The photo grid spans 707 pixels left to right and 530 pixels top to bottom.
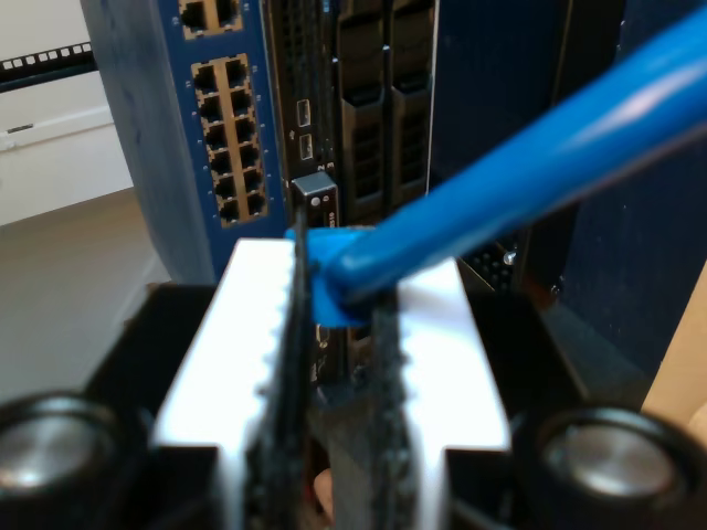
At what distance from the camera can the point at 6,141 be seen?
2.17 metres

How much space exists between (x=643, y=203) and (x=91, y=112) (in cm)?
207.5

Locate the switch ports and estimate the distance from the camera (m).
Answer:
[227,133], 0.338 m

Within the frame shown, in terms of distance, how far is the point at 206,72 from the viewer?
32.0 centimetres

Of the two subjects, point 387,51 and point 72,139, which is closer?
point 387,51

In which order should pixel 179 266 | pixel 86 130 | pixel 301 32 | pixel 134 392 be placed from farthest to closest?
pixel 86 130 > pixel 179 266 > pixel 301 32 > pixel 134 392

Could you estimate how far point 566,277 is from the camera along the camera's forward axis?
21.98 inches

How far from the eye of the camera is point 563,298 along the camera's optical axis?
567 mm

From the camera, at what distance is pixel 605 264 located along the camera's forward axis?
51.4 cm

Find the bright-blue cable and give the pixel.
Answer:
[497,178]

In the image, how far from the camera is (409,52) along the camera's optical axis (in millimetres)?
340

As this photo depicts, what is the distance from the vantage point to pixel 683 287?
45.6cm

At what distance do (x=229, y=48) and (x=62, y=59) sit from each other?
74.2 cm

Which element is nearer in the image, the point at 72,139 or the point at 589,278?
the point at 589,278

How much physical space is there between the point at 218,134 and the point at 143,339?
0.27m

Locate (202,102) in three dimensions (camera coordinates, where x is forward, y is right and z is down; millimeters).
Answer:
(326, -77, -78)

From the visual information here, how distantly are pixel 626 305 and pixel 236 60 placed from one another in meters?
0.34

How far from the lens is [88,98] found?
7.127 ft

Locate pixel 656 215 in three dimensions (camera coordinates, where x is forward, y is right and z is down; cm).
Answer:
(46.1, 20.1, -3.2)
